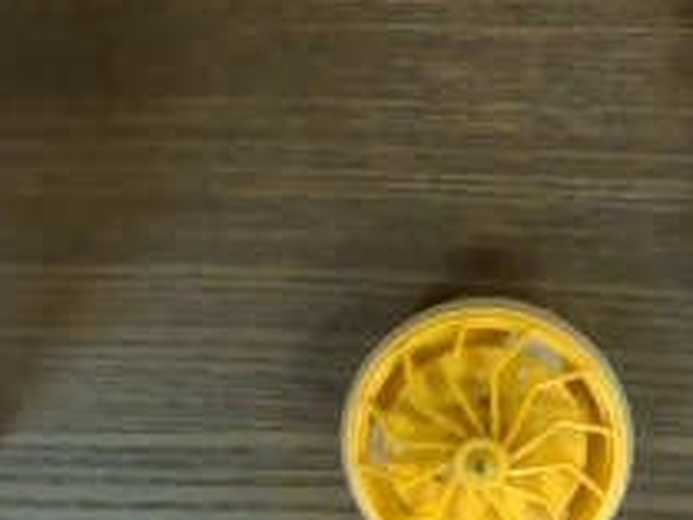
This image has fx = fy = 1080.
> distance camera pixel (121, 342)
8.7 in
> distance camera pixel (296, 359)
8.5 in
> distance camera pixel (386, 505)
7.4 in
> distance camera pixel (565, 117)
8.0 in
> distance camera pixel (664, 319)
8.0 in
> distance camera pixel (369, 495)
7.4 in
